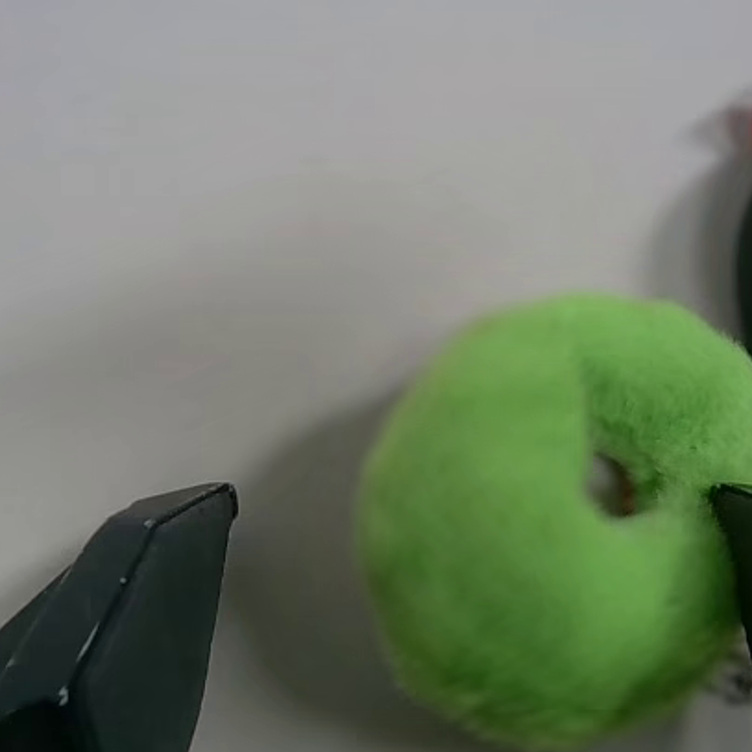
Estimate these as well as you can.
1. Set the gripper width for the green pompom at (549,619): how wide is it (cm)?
5 centimetres
